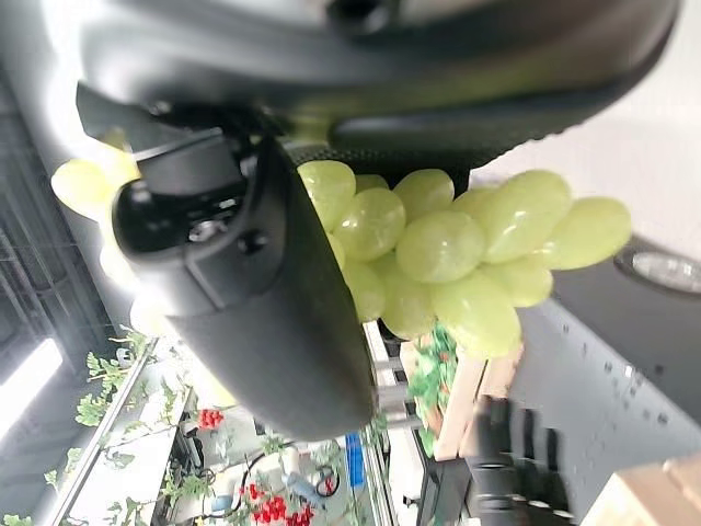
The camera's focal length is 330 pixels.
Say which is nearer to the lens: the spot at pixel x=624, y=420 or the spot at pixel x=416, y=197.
The nearer one is the spot at pixel x=416, y=197.
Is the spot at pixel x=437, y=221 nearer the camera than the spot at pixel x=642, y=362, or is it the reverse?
Should be the spot at pixel x=437, y=221.
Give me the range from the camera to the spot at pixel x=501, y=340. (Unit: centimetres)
Somewhere near 9.7 centimetres.
